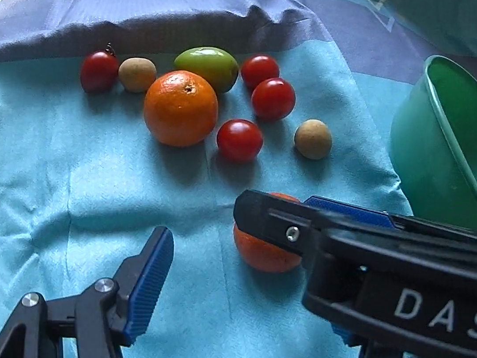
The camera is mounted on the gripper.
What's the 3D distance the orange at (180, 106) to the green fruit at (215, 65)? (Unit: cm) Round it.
5 centimetres
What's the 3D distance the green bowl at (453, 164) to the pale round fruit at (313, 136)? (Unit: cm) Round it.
9 centimetres
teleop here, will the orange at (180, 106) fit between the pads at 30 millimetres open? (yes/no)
no
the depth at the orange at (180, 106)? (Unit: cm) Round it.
14 centimetres
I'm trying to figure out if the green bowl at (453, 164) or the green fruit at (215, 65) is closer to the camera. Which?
the green bowl
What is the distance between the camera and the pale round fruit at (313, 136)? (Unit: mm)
174 millimetres
